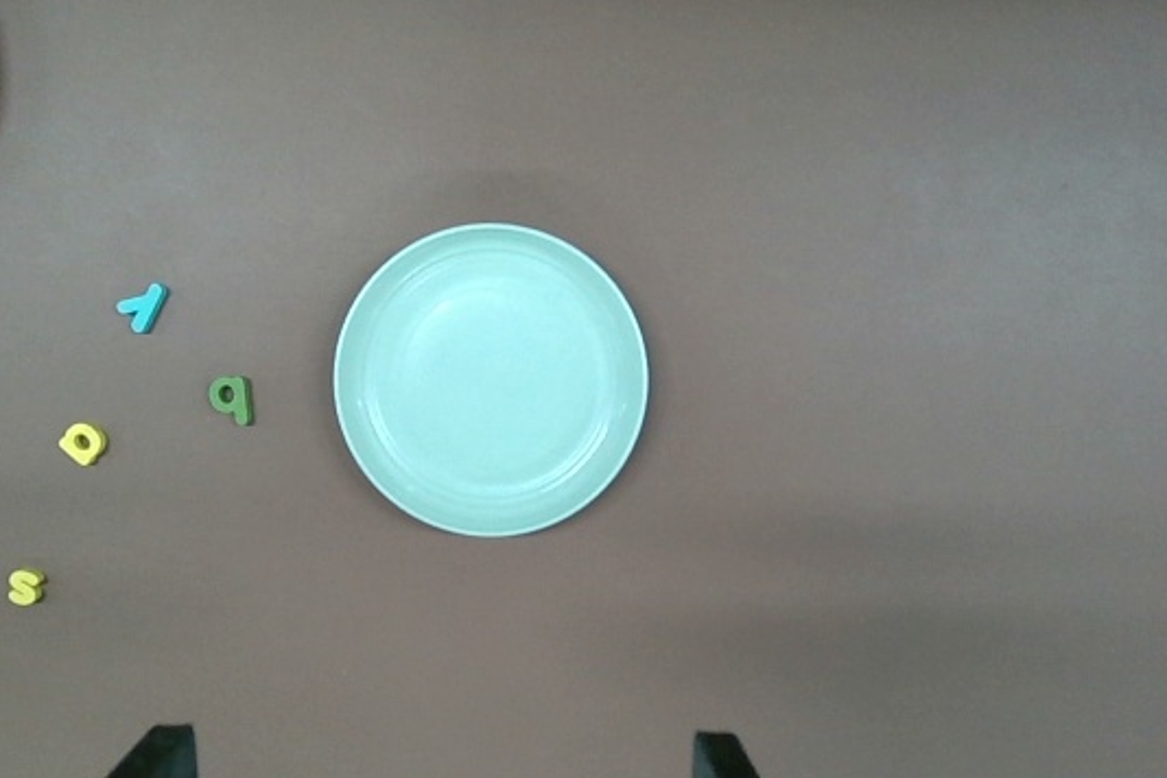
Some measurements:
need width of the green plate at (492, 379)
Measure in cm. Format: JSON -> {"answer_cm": 20.2}
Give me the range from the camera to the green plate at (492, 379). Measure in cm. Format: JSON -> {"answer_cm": 55.7}
